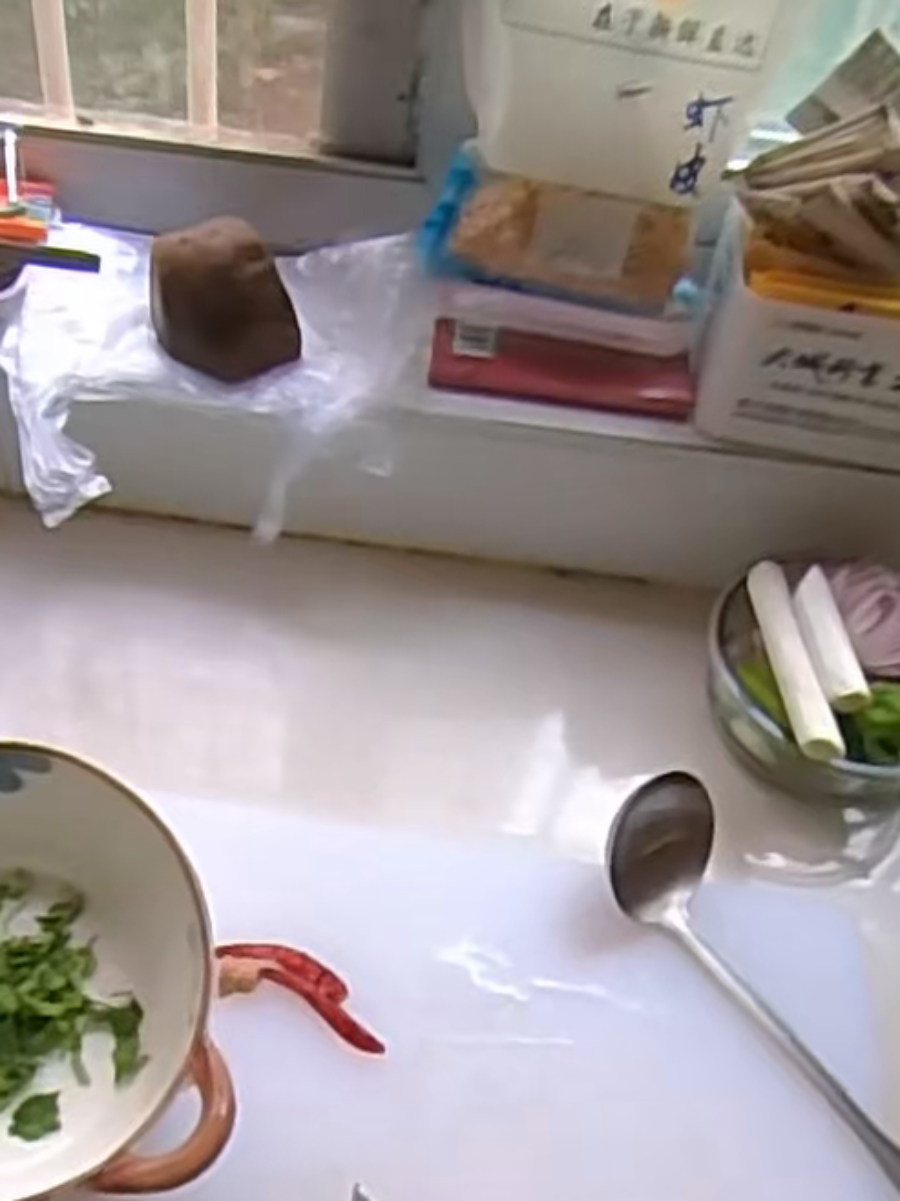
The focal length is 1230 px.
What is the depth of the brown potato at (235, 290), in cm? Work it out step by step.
Endpoints: (225, 217), (225, 383)
Real size ~ 9.1 cm
Size in the image = 383 - 217 = 166 px
Depth = focal length * real size / size in the image = 1230 * 9.1 / 166 = 67.4 cm
